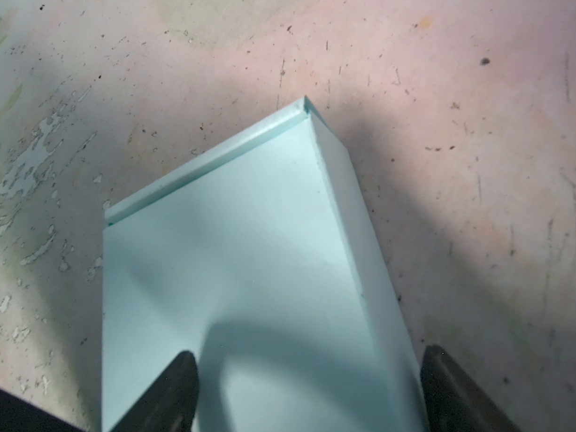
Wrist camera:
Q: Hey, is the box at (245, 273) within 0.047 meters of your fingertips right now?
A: yes
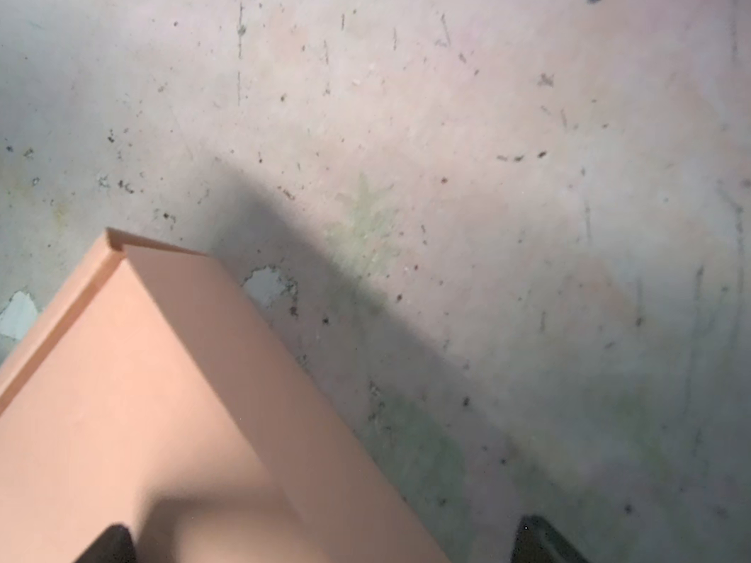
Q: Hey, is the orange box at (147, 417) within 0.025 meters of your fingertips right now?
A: no
